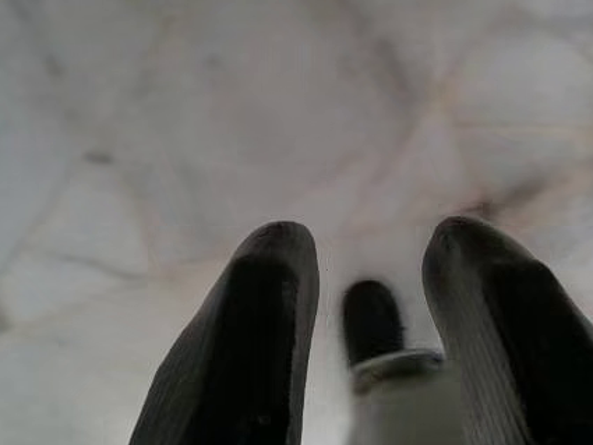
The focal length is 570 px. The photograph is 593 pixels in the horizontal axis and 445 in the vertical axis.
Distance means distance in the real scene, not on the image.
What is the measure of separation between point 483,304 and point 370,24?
25.40 inches

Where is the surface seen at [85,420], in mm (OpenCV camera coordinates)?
(-242, 229, 678)

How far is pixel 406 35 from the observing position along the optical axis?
656mm

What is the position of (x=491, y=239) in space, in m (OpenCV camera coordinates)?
(0.030, 0.003, 0.085)

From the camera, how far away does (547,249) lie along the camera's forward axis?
0.627 m

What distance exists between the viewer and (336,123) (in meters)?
0.658

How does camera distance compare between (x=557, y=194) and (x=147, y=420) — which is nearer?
(x=147, y=420)

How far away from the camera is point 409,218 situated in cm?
64.5

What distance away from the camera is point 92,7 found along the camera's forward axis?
0.784 meters

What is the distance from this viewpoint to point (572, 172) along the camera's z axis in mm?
626

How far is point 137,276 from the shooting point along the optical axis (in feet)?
2.214

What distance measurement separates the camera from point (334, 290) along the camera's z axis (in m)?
0.652

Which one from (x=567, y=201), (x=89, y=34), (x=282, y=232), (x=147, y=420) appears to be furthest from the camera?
(x=89, y=34)

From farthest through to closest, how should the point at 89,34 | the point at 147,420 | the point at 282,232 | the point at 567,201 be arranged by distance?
the point at 89,34 > the point at 567,201 > the point at 282,232 > the point at 147,420

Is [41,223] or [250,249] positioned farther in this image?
[41,223]

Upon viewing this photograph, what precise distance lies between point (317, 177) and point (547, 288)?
0.591 m

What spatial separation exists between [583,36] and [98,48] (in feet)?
1.995

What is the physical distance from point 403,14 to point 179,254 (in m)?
0.386

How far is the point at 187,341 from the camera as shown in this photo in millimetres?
69

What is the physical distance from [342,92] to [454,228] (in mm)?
587

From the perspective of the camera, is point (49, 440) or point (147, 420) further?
point (49, 440)

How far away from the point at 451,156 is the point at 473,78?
0.312 feet

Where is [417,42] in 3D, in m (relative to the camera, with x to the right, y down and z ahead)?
(0.142, -0.211, 0.653)
